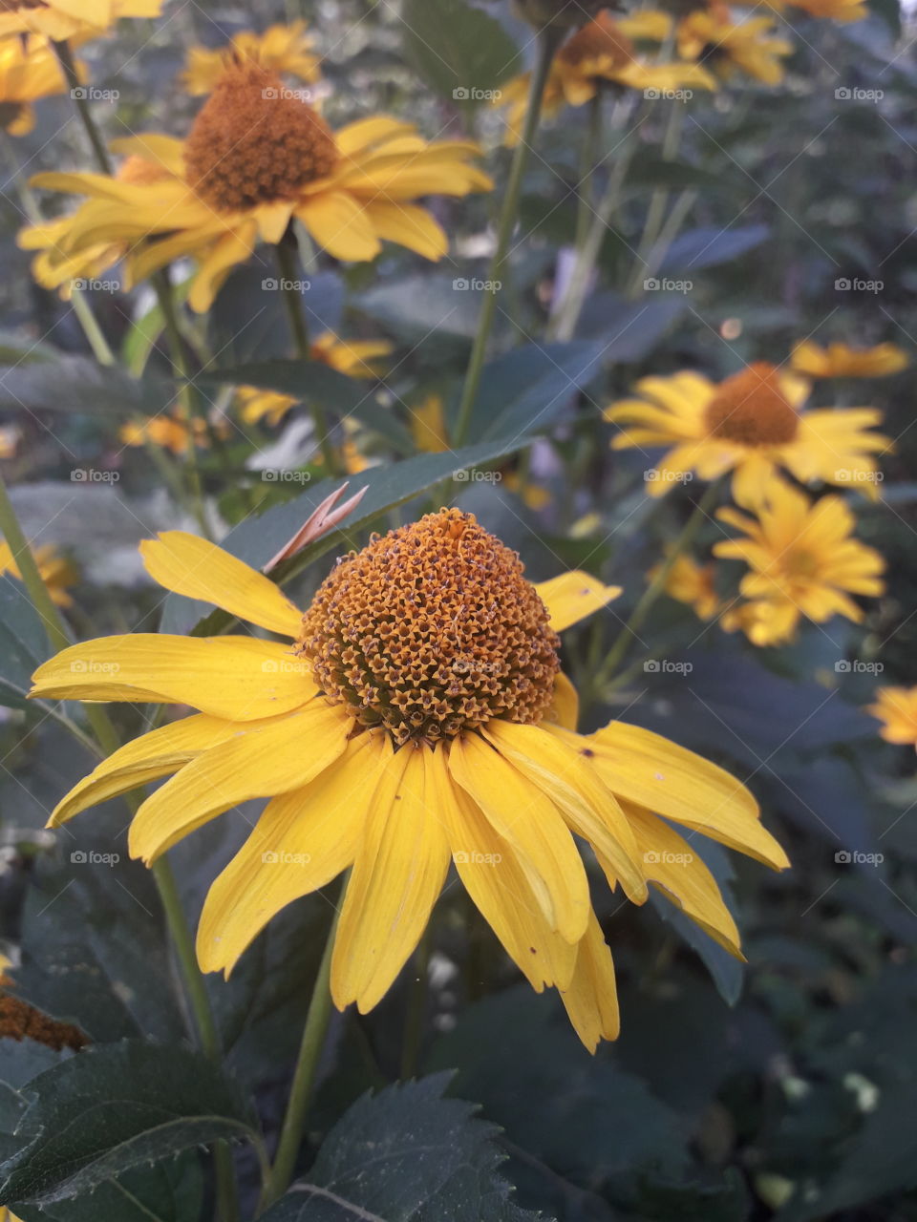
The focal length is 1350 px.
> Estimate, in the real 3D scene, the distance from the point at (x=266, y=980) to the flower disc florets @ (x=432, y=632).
48 millimeters
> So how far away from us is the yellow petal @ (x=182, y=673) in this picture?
124 millimeters
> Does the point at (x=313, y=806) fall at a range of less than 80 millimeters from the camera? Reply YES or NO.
NO
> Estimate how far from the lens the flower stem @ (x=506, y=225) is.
172 millimeters
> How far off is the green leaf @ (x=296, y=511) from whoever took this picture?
144 millimeters
